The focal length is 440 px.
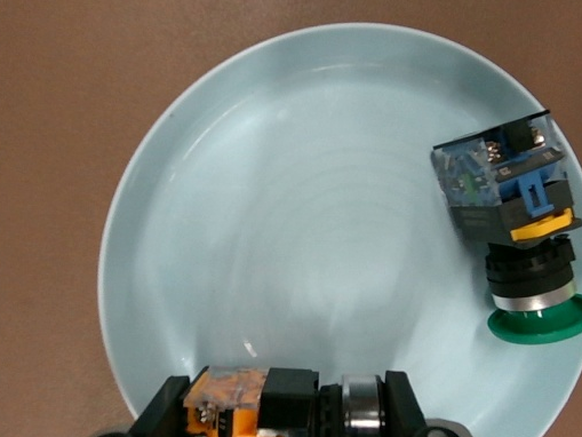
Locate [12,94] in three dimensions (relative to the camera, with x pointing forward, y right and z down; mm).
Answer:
(162, -99, -44)

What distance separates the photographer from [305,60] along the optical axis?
159 mm

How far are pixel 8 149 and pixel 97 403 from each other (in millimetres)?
99

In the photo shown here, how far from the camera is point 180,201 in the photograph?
0.543 feet

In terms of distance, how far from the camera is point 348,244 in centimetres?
17.4

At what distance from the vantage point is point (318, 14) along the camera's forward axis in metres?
0.169

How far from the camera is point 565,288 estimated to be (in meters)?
0.148

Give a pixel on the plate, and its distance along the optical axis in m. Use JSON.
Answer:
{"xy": [291, 208], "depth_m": 0.171}

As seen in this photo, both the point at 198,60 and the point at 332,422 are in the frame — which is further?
the point at 198,60

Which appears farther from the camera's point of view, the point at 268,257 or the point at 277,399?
the point at 268,257

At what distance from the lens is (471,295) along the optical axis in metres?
0.179

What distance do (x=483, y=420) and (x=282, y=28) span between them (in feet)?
0.586

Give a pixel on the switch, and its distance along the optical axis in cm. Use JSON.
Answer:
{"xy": [246, 436], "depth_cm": 12.7}

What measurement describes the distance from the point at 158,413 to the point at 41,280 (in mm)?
73

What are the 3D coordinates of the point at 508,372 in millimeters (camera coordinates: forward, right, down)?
(180, 92, 65)

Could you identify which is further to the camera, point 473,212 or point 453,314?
point 453,314

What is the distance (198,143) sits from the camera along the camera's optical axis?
16.3cm

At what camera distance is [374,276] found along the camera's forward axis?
0.176 metres

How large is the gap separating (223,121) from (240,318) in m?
0.074
